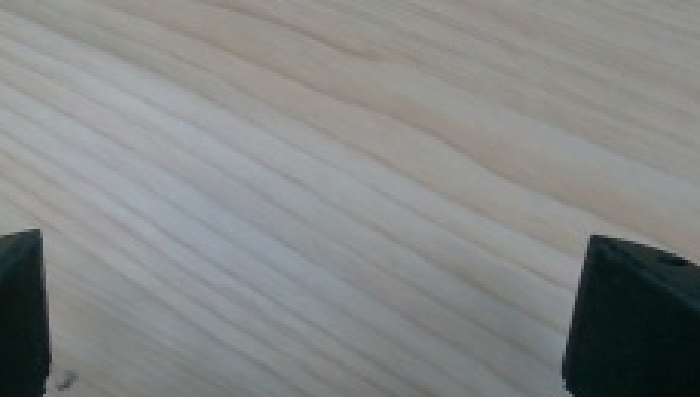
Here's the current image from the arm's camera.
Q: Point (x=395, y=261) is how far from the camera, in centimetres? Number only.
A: 14.0
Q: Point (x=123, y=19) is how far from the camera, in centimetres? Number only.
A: 17.0
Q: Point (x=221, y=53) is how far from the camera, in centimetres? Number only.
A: 16.6
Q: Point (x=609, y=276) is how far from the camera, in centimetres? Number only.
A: 9.3
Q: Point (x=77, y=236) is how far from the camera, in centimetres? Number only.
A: 13.3
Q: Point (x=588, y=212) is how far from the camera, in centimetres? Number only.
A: 15.2
